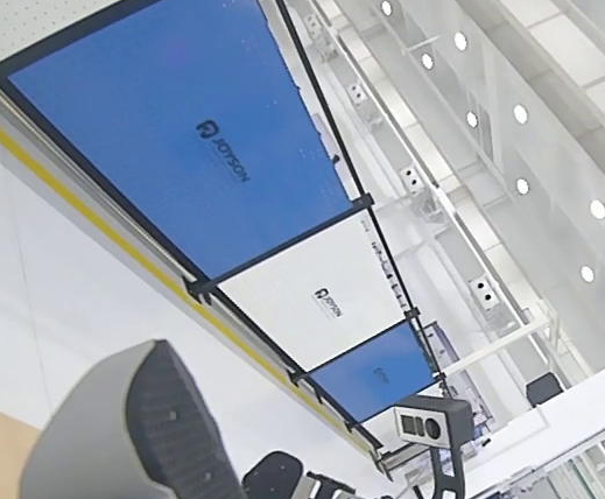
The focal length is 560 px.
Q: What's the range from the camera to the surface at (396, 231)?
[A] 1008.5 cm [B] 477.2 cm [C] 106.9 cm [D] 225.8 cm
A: A
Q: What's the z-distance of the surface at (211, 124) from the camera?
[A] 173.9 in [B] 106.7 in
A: B
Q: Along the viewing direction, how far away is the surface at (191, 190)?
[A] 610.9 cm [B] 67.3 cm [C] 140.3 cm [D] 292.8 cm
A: D
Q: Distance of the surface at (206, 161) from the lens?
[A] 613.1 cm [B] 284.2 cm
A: B
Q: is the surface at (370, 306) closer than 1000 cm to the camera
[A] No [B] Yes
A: B
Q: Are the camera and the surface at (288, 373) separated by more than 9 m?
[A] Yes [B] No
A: B
